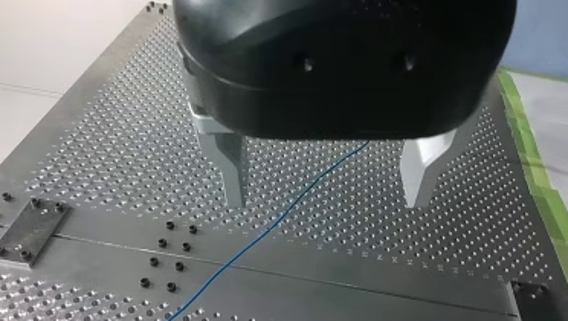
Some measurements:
From where the picture was taken, the spot at x=562, y=295 is about 58.7 cm away.
Seen from the camera, the spot at x=335, y=301 lies at a depth of 54.0 cm.
The spot at x=77, y=37 appears at a camera distance of 176.8 cm.
The z-distance from the camera to the spot at x=83, y=300 is 50.4 cm.
